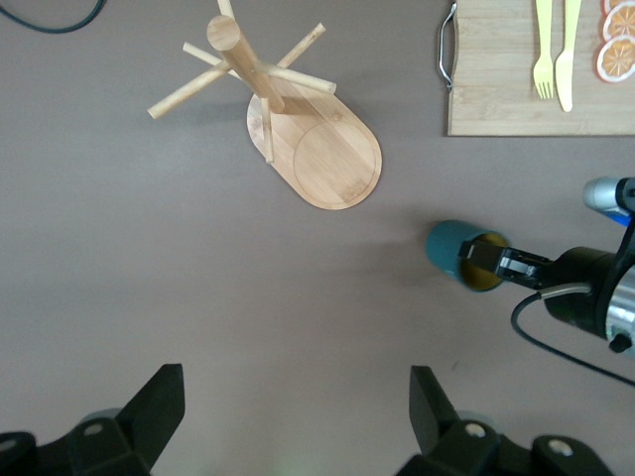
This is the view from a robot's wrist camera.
(1) At what distance from the camera does the teal cup seen at (448, 247) appear? Reply in plain English.
Solution: Depth: 49.1 cm.
(2) The rack seen at (318, 149) — depth? Reply in plain English.
Solution: It's 55.9 cm away.
(3) The surface at (498, 175) — depth? Reply in plain English.
Solution: Around 56.8 cm.
(4) Need depth of the surface at (193, 442) from the camera. Reply in plain English.
Solution: Around 65.3 cm.
(5) Depth of the surface at (206, 102) from the viewer? Reply in plain English.
Solution: 56.2 cm.
